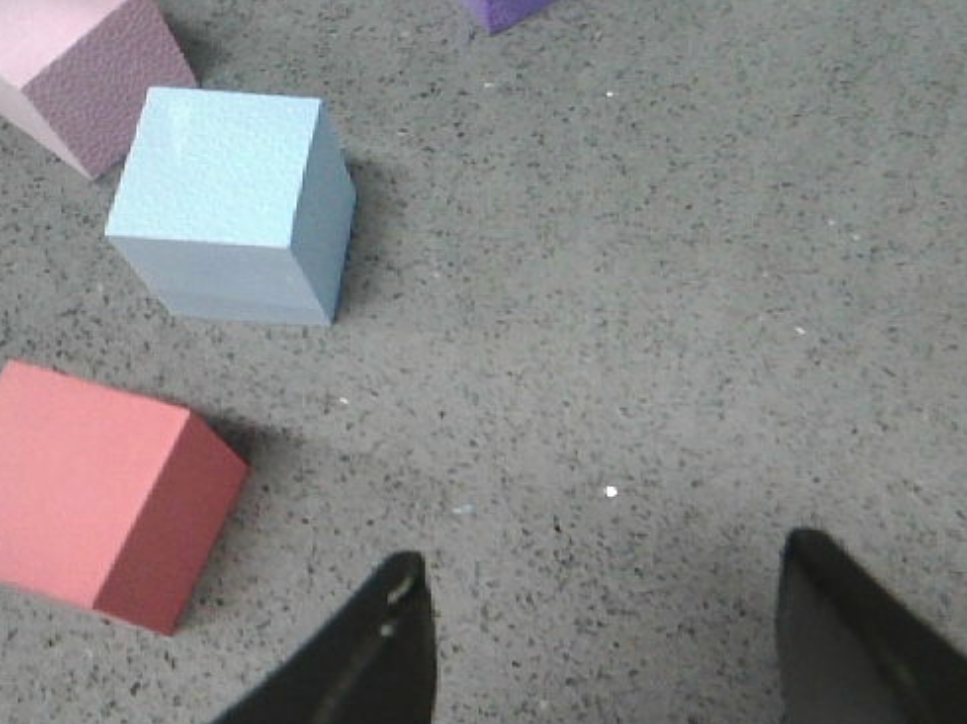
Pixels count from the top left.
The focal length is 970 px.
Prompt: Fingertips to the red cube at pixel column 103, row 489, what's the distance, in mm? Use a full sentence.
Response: The straight-line distance between the gripper tips and the red cube at pixel column 103, row 489 is 223 mm.

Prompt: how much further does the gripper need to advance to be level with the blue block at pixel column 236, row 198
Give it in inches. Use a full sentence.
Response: The axial distance from the jaws to the blue block at pixel column 236, row 198 is 8.7 in.

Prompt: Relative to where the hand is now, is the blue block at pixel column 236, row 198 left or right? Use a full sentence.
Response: In the photo, the blue block at pixel column 236, row 198 is found to the left of the gripper.

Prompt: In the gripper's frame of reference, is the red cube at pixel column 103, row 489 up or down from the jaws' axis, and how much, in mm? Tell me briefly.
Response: It's 67 mm down.

